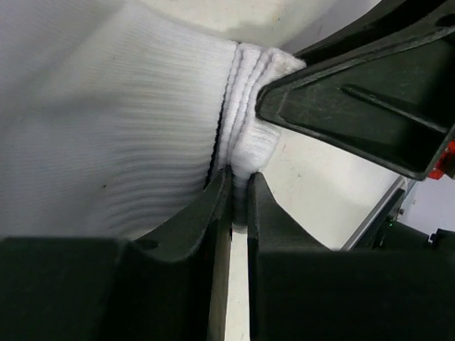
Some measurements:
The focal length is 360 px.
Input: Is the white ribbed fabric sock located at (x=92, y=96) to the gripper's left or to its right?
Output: Left.
